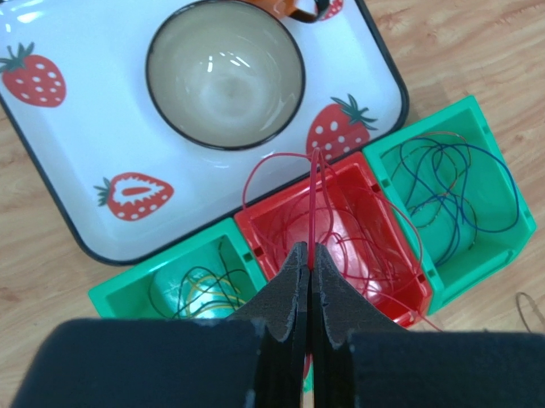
Find the difference in distance from the camera, the spot at pixel [380, 26] versus the red bin at [404, 281]. Roughly is fine. Spell it out.
Sixty-five millimetres.

what is distance of the strawberry tray at [38, 136] to the camera
Roughly is fine. Spell it out.
Three hundred fifty-six millimetres.

Let me know the depth of the spot at pixel [338, 89]. Roughly is fine. Spell it out.
Three hundred eighty-six millimetres.

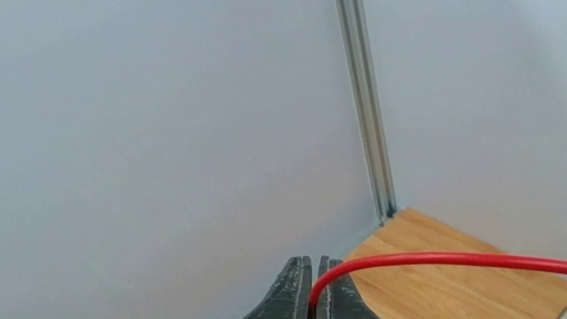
Find the difference in distance from the camera, the spot at pixel [412, 239] versus the spot at pixel [197, 232]. Roughly is fine. Spell it out.
One hundred thirty-eight millimetres.

what is distance of the spot at pixel [168, 233] to the camera
Roughly is fine. Spell it out.
Eight hundred nineteen millimetres.

Let me know the depth of the spot at pixel [29, 270]. Roughly is fine. Spell it out.
Seven hundred eight millimetres.

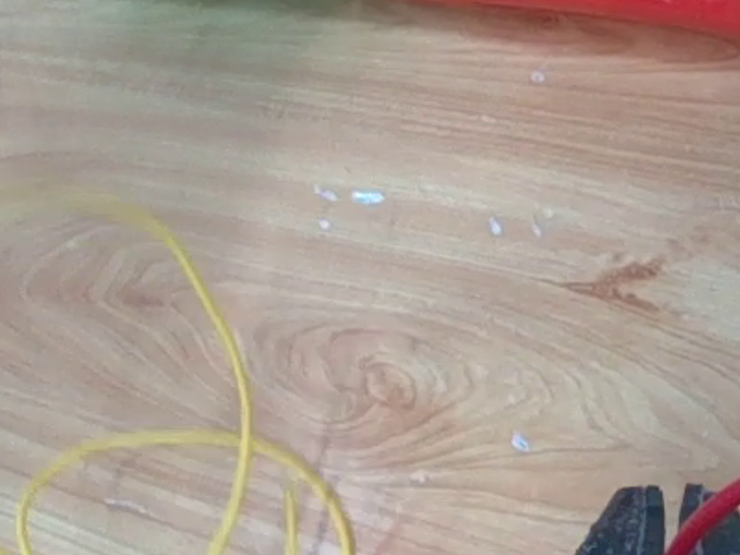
Find the difference in distance from the camera, the spot at pixel [91, 153] versus the spot at pixel [362, 277]. Roughly is fine. Spell it out.
Fifty-five millimetres.

what is distance of the spot at pixel [290, 78] to the camera
Roughly is fine. Spell it out.
Three hundred forty-three millimetres.

Let me know the depth of the spot at pixel [733, 386]. Roughly is fine. Spell it out.
Two hundred fifty-nine millimetres.

